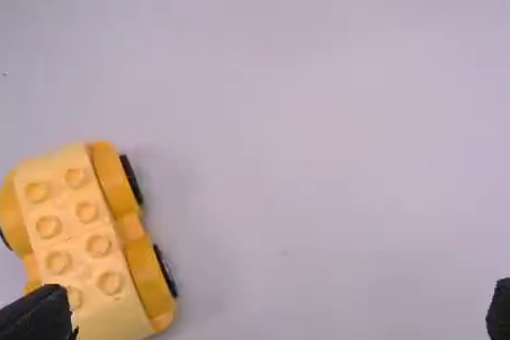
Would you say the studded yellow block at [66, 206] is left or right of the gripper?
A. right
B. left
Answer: B.
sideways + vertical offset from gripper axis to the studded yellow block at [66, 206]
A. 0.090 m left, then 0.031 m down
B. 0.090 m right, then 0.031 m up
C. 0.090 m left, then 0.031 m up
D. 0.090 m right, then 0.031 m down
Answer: A.
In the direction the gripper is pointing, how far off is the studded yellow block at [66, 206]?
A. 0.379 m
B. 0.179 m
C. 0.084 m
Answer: C.
